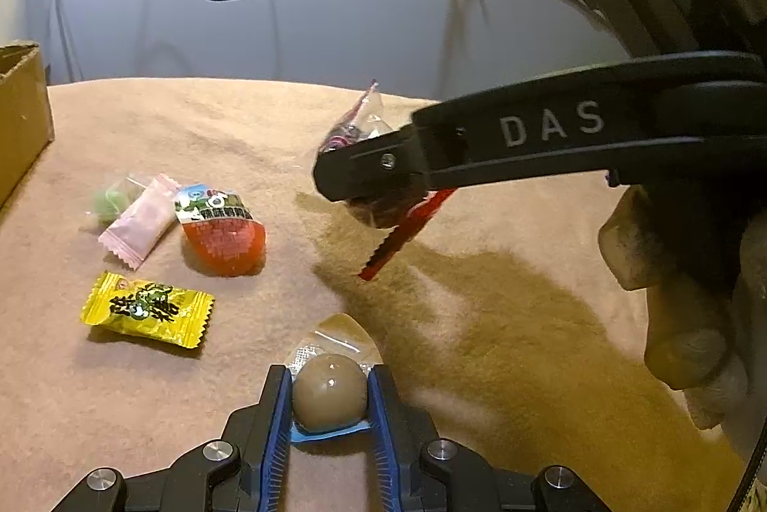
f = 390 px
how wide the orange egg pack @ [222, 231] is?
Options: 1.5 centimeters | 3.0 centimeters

3.0 centimeters

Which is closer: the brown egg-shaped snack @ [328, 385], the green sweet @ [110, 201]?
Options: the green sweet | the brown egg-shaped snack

the brown egg-shaped snack

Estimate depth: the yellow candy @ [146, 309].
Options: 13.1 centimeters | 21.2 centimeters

13.1 centimeters

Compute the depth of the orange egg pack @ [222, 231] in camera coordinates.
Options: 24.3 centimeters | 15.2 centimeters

15.2 centimeters

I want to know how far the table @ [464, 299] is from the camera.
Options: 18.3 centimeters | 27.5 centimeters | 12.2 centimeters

18.3 centimeters

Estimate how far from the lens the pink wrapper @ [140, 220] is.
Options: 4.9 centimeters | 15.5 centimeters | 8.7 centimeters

15.5 centimeters

